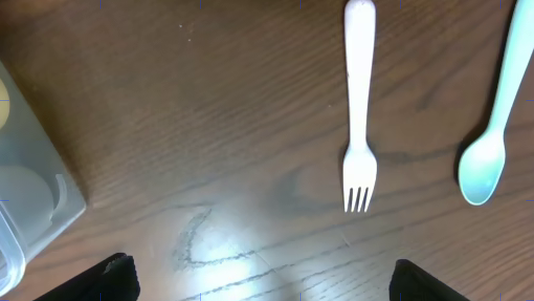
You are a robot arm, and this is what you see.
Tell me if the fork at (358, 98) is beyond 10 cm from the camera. Yes.
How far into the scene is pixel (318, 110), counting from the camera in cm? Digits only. 25.8
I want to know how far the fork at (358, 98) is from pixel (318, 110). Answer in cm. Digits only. 3.0
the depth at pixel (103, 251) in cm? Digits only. 27.2
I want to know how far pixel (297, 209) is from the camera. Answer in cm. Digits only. 27.0
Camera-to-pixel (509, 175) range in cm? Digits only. 27.0
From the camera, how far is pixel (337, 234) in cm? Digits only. 27.5
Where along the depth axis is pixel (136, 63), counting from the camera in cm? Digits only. 24.8
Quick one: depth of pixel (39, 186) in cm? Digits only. 24.1
